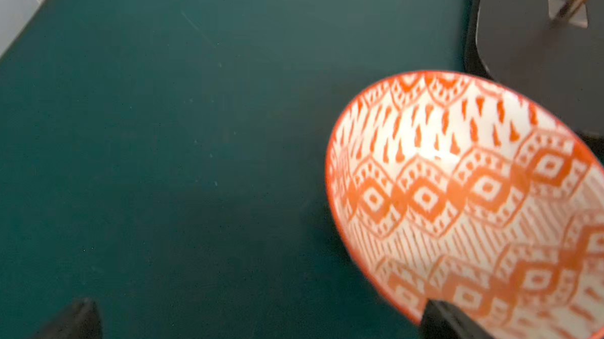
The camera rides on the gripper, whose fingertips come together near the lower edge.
Question: You're trying to reach the red patterned bowl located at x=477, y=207. Move left or right?
Answer: right

Question: Along the tool's pointing axis, how far past the tip is the red patterned bowl (mm)?
Answer: 71

